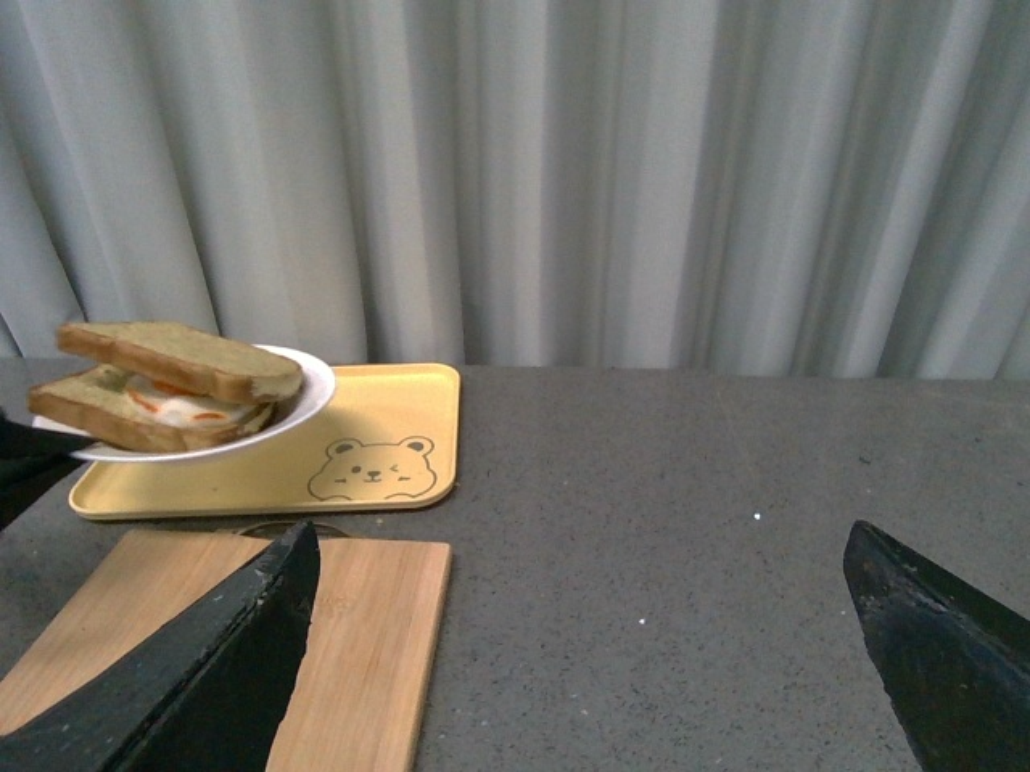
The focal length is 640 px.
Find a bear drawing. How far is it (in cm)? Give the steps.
Location: (383, 470)
Edges: (318, 471), (429, 466)
Span in pixels = sqrt((429 - 318)^2 + (471 - 466)^2) = 111 px
Real span ≈ 9.6 cm
Distance = focal length * real span / span in pixels = 640 * 9.6 / 111 = 55.4 cm
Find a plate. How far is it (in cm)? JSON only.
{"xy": [316, 393], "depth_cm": 48.8}
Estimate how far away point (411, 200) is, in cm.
63.5
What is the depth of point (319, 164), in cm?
62.4
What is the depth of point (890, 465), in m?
0.560
